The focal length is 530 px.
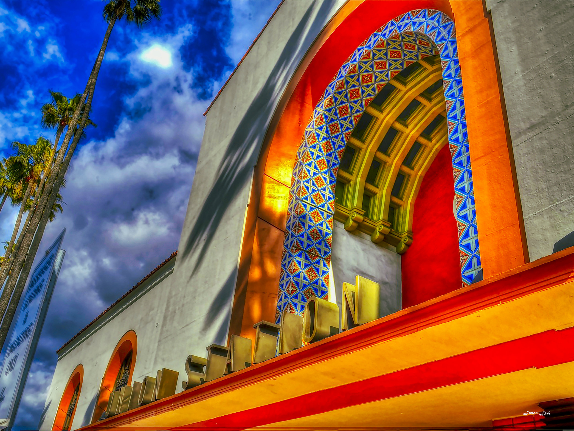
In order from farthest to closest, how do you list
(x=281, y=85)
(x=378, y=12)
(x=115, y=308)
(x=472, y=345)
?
(x=115, y=308) → (x=281, y=85) → (x=378, y=12) → (x=472, y=345)

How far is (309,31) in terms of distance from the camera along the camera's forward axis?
31.0 feet

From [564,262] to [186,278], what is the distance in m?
8.22

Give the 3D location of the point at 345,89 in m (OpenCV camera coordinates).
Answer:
(1.01, -2.15, 9.00)

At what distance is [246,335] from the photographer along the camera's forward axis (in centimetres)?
764

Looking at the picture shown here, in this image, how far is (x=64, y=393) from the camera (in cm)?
1739

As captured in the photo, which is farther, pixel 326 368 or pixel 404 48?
pixel 404 48

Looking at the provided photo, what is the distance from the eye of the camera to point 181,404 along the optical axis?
6.12 m

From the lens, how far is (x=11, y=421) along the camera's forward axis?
10.9 metres

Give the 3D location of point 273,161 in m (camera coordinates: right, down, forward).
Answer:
(-0.23, -0.94, 9.16)

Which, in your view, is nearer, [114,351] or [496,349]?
[496,349]

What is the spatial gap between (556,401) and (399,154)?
6.52m

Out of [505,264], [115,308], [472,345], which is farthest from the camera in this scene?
[115,308]

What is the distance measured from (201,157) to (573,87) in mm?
9054

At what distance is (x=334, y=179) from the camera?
893 cm

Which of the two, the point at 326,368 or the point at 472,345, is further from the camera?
the point at 326,368

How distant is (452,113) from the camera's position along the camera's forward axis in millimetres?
5477

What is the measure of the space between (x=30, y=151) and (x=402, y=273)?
50.2 feet

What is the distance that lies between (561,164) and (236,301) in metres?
5.27

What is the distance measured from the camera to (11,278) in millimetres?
12547

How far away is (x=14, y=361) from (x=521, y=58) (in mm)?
11310

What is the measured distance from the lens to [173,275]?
10.8 meters

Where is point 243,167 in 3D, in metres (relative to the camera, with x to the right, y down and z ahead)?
(-0.82, -0.89, 9.83)
